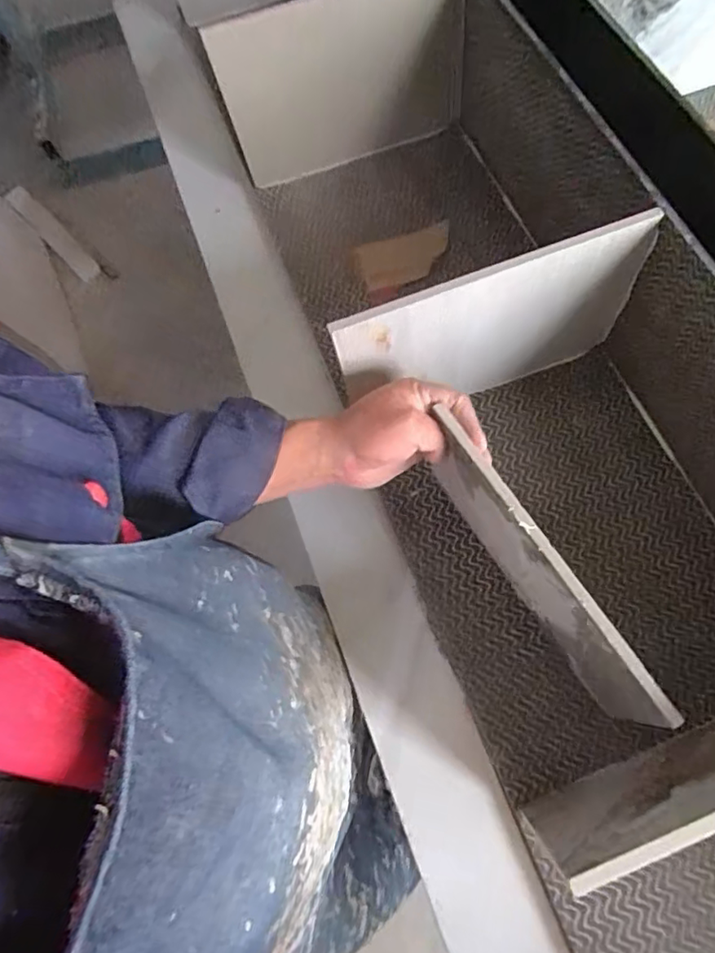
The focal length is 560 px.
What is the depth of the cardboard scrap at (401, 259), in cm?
69.0
